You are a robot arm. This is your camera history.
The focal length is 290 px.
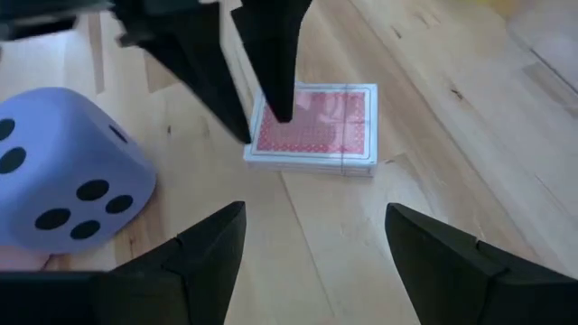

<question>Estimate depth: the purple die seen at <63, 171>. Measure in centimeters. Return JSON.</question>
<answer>{"estimate_cm": 15.8}</answer>
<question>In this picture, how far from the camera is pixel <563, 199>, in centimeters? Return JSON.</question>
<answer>{"estimate_cm": 17.9}</answer>
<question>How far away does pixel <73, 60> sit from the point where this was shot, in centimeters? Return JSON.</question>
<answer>{"estimate_cm": 31.1}</answer>
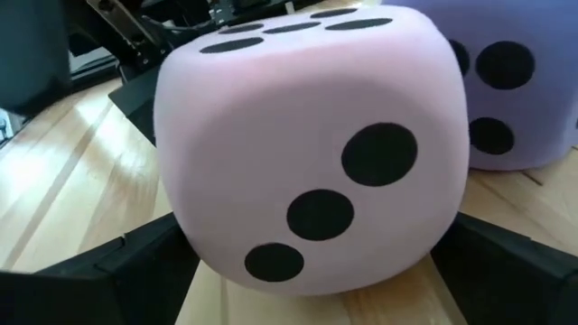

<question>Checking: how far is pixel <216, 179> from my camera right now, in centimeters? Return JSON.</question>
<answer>{"estimate_cm": 6.5}</answer>
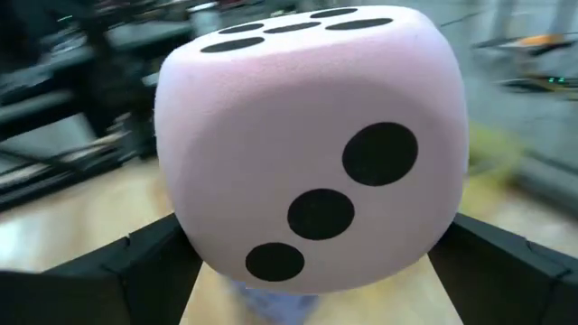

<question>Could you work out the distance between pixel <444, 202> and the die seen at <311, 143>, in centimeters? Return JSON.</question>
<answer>{"estimate_cm": 3.8}</answer>
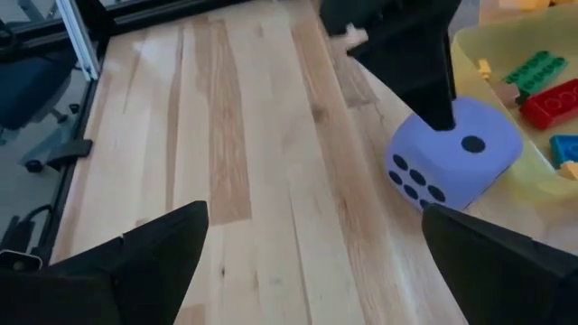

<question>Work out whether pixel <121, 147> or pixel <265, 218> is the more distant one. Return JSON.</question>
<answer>{"estimate": "pixel <121, 147>"}</answer>
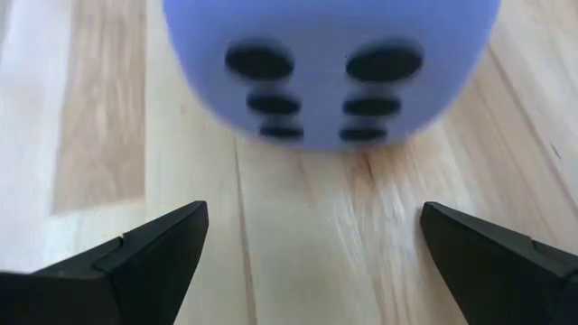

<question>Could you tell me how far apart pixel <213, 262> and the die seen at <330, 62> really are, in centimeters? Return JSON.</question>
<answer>{"estimate_cm": 8.3}</answer>
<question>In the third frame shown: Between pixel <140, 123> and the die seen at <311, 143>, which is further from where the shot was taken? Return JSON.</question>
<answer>{"estimate": "pixel <140, 123>"}</answer>
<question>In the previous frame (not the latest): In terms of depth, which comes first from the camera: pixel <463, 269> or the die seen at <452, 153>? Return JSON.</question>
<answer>{"estimate": "pixel <463, 269>"}</answer>
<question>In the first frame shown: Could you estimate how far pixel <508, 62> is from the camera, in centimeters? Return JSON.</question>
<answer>{"estimate_cm": 22.6}</answer>
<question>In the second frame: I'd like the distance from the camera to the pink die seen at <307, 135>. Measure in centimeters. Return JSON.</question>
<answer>{"estimate_cm": 6.0}</answer>
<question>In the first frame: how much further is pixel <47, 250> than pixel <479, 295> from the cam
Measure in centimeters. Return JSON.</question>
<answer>{"estimate_cm": 12.0}</answer>
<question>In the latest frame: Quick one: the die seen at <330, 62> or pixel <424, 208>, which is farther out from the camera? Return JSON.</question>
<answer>{"estimate": "pixel <424, 208>"}</answer>
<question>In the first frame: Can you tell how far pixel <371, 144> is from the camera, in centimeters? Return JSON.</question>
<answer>{"estimate_cm": 20.3}</answer>
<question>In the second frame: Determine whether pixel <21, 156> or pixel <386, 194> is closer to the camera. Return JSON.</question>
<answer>{"estimate": "pixel <386, 194>"}</answer>
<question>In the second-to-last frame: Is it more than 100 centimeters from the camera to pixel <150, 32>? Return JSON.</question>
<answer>{"estimate": false}</answer>
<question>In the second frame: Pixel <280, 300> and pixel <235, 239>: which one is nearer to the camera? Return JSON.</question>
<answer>{"estimate": "pixel <235, 239>"}</answer>
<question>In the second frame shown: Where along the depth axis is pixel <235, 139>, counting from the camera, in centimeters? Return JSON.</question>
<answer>{"estimate_cm": 6.0}</answer>
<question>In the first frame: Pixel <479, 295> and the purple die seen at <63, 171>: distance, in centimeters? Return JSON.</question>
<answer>{"estimate_cm": 19.1}</answer>
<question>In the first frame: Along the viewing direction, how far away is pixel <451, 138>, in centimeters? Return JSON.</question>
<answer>{"estimate_cm": 20.7}</answer>
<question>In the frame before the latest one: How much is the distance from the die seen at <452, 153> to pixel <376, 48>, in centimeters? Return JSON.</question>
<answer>{"estimate_cm": 11.1}</answer>
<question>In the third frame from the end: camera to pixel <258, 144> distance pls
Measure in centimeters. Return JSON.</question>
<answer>{"estimate_cm": 6.3}</answer>
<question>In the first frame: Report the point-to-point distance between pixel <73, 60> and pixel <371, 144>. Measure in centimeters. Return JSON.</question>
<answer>{"estimate_cm": 32.2}</answer>
